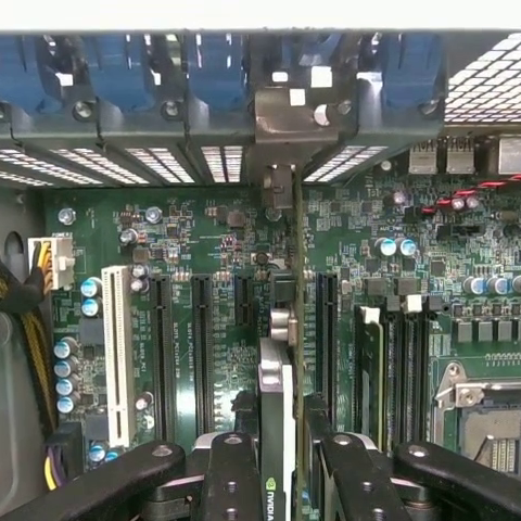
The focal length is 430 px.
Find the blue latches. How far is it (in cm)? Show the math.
Location: (217, 71)
Edges: (190, 72), (244, 72)
Size in the image = 244 - 190 = 54 px
True size ≈ 1.1 cm
Depth = focal length · true size / size in the image = 430 · 1.1 / 54 = 8.8 cm
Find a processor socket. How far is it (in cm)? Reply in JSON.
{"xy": [507, 418], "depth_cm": 22.1}
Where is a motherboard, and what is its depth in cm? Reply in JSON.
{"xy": [180, 251], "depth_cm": 21.1}
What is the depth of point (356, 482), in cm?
8.7
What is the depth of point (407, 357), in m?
0.22
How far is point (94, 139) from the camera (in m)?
0.10
